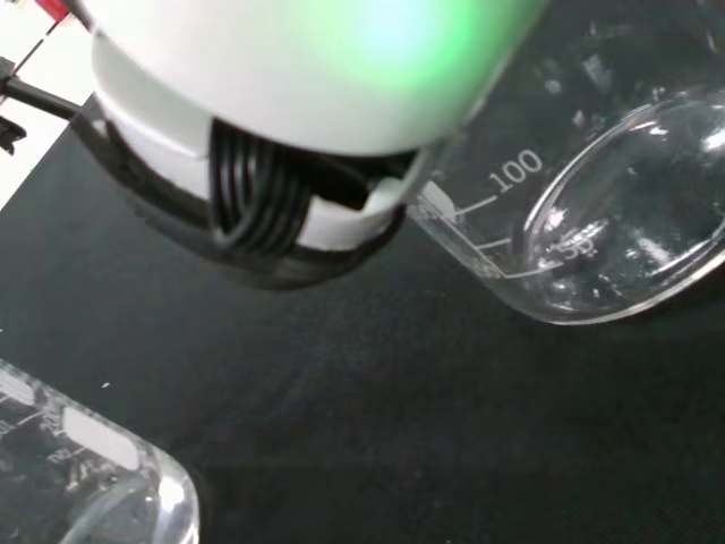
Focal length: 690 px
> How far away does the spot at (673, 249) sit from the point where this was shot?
The distance between the lens and the spot at (673, 249) is 13.3 centimeters.
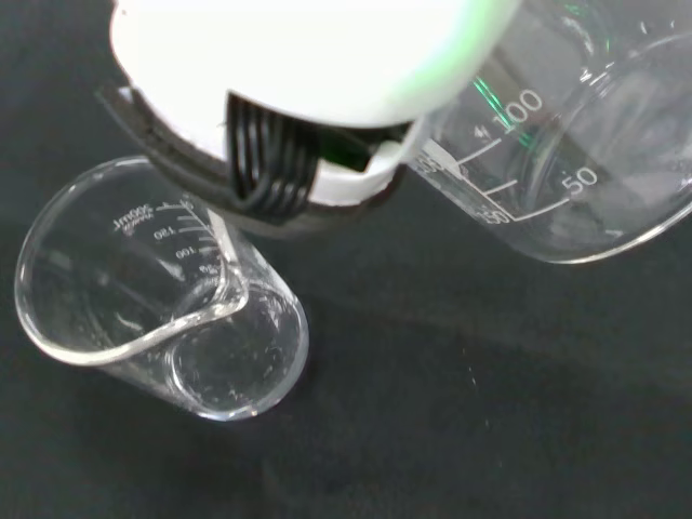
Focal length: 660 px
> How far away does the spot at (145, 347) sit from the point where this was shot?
The distance between the lens and the spot at (145, 347) is 18.5 centimeters.
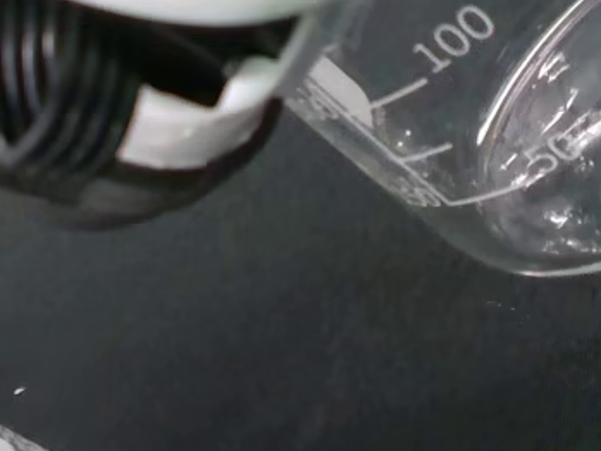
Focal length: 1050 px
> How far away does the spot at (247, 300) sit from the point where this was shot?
The distance between the lens and the spot at (247, 300) is 24.6 centimeters.
